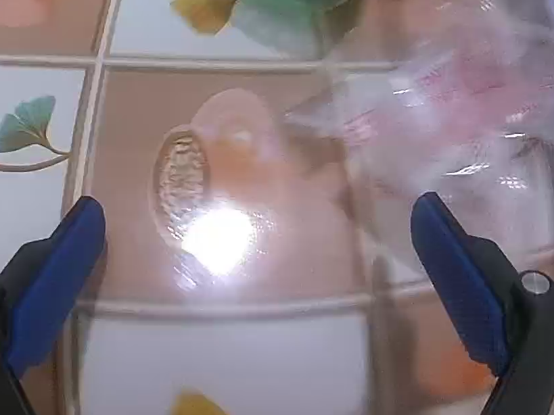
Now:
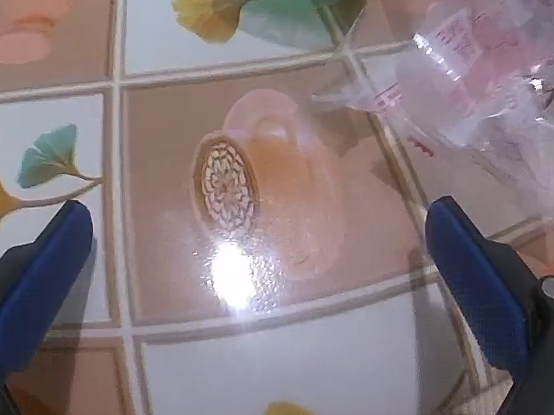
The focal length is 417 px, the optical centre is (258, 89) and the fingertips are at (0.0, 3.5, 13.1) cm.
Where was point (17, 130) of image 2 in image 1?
[2, 93]
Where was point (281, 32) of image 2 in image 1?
[269, 33]
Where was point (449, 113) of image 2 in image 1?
[416, 153]
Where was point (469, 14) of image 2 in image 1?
[459, 54]
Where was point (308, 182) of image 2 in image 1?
[261, 193]
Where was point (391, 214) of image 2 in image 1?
[334, 240]
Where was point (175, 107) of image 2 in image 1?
[150, 95]
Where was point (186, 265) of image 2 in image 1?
[129, 250]
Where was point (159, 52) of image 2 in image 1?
[147, 35]
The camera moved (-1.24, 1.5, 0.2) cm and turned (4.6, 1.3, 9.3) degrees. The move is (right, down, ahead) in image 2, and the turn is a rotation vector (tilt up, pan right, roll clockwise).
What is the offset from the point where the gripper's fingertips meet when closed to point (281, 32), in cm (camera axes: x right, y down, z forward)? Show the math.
Match in image 1: (269, 33)
Lens distortion: small
Corrected for the turn = (269, 33) rotated by (-4.6, -1.3, -9.3) degrees = (253, 66)
Parallax in y = 66 - 32 = 34 px
Pixels from centre = 66 - 89 = -23 px
Depth = (focal length * move down - pixels from centre * move ahead) / parallax = (417 * 1.5 - (-23) * 0.2) / 34 = (625.5 - (-4.6)) / 34 = 630.1 / 34 = 18.5 cm
Right of the camera = (x - centre x) * depth / focal length = (281 - 258) * 18.5 / 417 = 1.0 cm
Down from the camera = (y - centre y) * depth / focal length = (32 - 89) * 18.5 / 417 = -2.5 cm
Offset = (right, down, depth) - fingertips = (1.0, -2.5, 18.5) - (0.0, 3.5, 13.1) = (1.0, -6.0, 5.4) cm
Is that point where the fingertips would close? no
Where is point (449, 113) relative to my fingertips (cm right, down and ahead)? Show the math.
Match in image 1: (416, 153)
Lens distortion: significant, but it mostly cancels in the depth
Corrected for the turn = (416, 153) rotated by (-4.6, -1.3, -9.3) degrees = (418, 161)
Parallax in y = 161 - 113 = 48 px
Pixels from centre = 161 - 89 = 72 px
Depth = (focal length * move down - pixels from centre * move ahead) / parallax = (417 * 1.5 - 72 * 0.2) / 48 = (625.5 - 14.4) / 48 = 611.1 / 48 = 12.7 cm
Right of the camera: about 6.3 cm
Down from the camera: about 0.8 cm
Offset = (right, down, depth) - fingertips = (6.3, 0.8, 12.7) - (0.0, 3.5, 13.1) = (6.3, -2.7, -0.4) cm
Is that point where the fingertips would close? no
